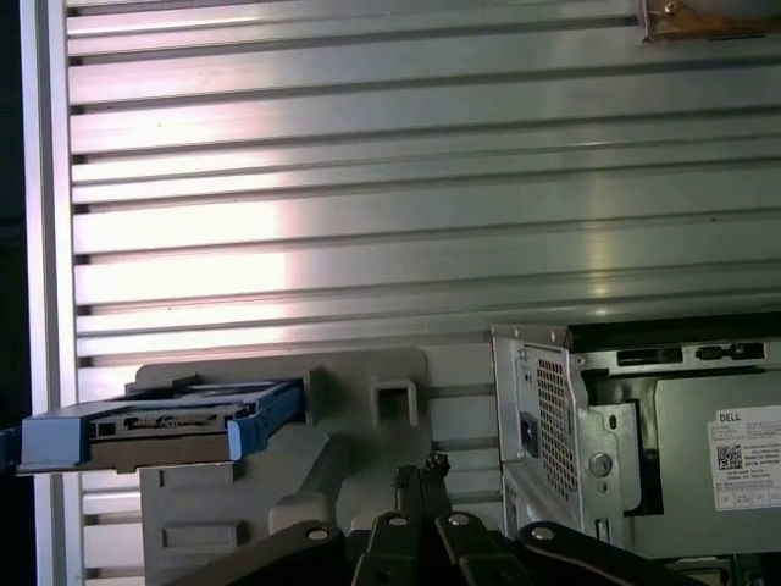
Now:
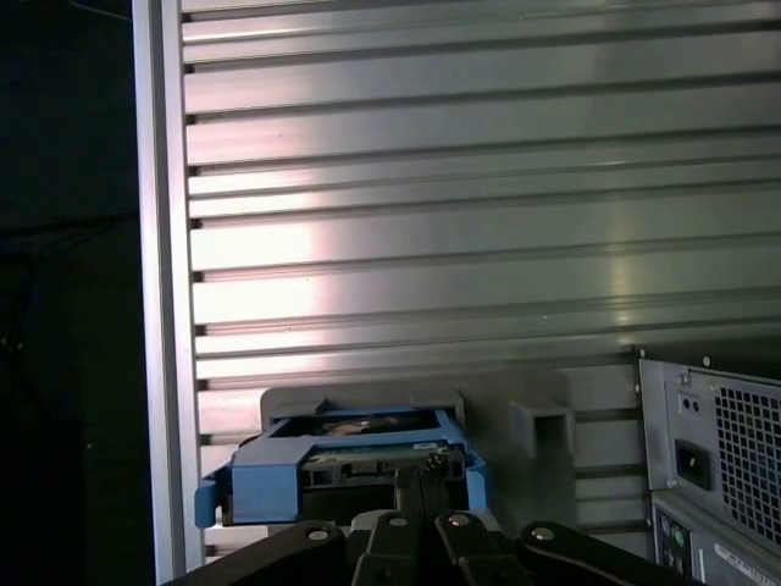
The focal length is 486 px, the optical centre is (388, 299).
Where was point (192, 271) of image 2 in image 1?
[75, 254]
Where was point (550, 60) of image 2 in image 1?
[417, 52]
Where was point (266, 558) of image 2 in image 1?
on the gripper
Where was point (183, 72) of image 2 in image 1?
[68, 64]
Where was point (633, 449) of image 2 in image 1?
[492, 423]
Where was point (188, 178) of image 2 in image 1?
[72, 166]
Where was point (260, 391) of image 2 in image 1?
[138, 367]
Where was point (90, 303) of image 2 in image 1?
hidden
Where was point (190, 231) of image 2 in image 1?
[74, 216]
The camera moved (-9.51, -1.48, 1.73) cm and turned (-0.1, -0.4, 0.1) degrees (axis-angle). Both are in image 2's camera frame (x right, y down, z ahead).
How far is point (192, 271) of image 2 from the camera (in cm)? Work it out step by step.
In image 1: (75, 254)
Lens distortion: small
With the camera's turn undone = (75, 254) rotated by (0.1, 0.4, -0.1) degrees = (80, 254)
Parallax in x = 80 − 192 = -112 px
Pixels from centre = 80 − 388 = -308 px
Depth = (focal length × move right − pixels from centre × move ahead) ÷ parallax = (486 × (-9.51) − (-308) × 1.73) ÷ (-112) = (-4621.86 − (-532.84)) ÷ (-112) = -4089.02 ÷ (-112) = 36.5 cm
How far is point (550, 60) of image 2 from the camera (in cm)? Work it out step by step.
In image 1: (417, 52)
Lens distortion: small
With the camera's turn undone = (417, 52) rotated by (0.1, 0.4, -0.1) degrees = (420, 51)
Parallax in x = 420 − 550 = -130 px
Pixels from centre = 420 − 388 = 32 px
Depth = (focal length × move right − pixels from centre × move ahead) ÷ parallax = (486 × (-9.51) − 32 × 1.73) ÷ (-130) = (-4621.86 − 55.36) ÷ (-130) = -4677.22 ÷ (-130) = 36.0 cm
